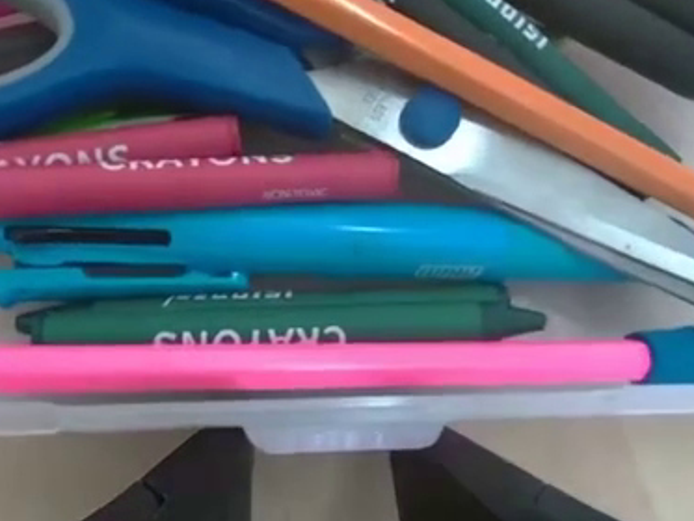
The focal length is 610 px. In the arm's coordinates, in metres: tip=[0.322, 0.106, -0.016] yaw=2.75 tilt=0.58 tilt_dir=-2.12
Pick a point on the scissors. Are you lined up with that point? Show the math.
Scissors: pixel (229, 71)
Going straight down, the gripper lands at: (319, 431)
Gap right in the picture ≈ -0.019 m
Gap up in the picture ≈ 0.055 m
Picture right, in the arm's axes = (cos(yaw), sin(yaw)) = (cos(2.75), sin(2.75)) = (-0.924, 0.382)
Picture up, in the arm's axes = (-sin(yaw), cos(yaw)) = (-0.382, -0.924)
Move = gap right × picture right + gap up × picture up = -0.019 × (-0.924, 0.382) + 0.055 × (-0.382, -0.924) = (-0.003, -0.058) m
New position = tip + move = (0.322, 0.106) + (-0.003, -0.058) = (0.319, 0.048) m
Length of the move = √((-0.003)² + (-0.058)²) = 0.058 m
Lined up (within 0.02 m)? 0.058 ≥ 0.02, so no
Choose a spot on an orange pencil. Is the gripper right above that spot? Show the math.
Orange pencil: pixel (544, 125)
Going straight down, the gripper lands at: (319, 431)
Gap right in the picture ≈ 0.033 m
Gap up in the picture ≈ 0.048 m
Picture right, in the arm's axes = (cos(yaw), sin(yaw)) = (cos(2.75), sin(2.75)) = (-0.924, 0.382)
Picture up, in the arm's axes = (-sin(yaw), cos(yaw)) = (-0.382, -0.924)
Move = gap right × picture right + gap up × picture up = 0.033 × (-0.924, 0.382) + 0.048 × (-0.382, -0.924) = (-0.049, -0.032) m
New position = tip + move = (0.322, 0.106) + (-0.049, -0.032) = (0.273, 0.074) m
Length of the move = √((-0.049)² + (-0.032)²) = 0.059 m
Lined up (within 0.02 m)? 0.059 ≥ 0.02, so no
